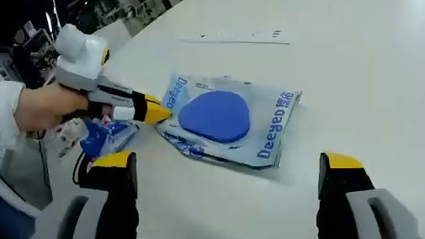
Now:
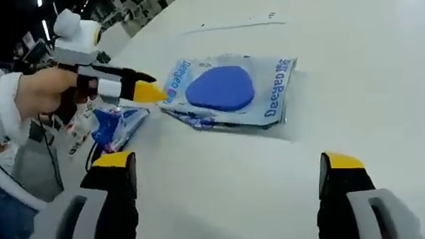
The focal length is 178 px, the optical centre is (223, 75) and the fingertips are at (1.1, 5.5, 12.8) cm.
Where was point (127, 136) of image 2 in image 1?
[115, 152]
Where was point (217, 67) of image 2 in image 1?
[214, 91]
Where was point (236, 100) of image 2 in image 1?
[230, 132]
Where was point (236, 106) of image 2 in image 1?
[229, 139]
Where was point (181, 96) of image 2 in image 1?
[173, 117]
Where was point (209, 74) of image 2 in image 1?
[205, 98]
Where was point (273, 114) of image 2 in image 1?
[267, 155]
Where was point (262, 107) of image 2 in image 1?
[257, 145]
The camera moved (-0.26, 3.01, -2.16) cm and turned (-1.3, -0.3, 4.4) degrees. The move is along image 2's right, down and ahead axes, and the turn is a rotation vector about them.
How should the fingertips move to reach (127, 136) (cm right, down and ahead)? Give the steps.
Same point in image 1: (115, 152)
Lens distortion: too large to triangulate
Depth ≈ 25.9 cm
Right of the camera ≈ -16.5 cm
Down from the camera ≈ 10.5 cm
Offset = (right, down, depth) − fingertips = (-16.5, 10.5, 25.9) − (1.1, 5.5, 12.8) = (-17.6, 5.0, 13.1) cm
Would closing now pinch that exact spot? no
